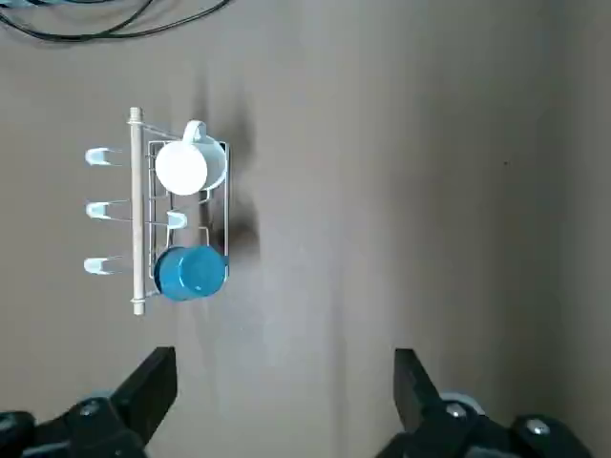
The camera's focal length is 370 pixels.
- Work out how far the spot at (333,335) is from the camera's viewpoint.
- Roughly 619 mm.
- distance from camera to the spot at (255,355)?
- Roughly 632 mm.
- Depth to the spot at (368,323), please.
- Roughly 612 mm.
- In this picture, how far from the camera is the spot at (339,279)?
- Roughly 610 mm.
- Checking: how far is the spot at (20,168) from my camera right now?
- Roughly 636 mm.
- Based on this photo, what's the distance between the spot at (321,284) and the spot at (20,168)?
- Roughly 557 mm.
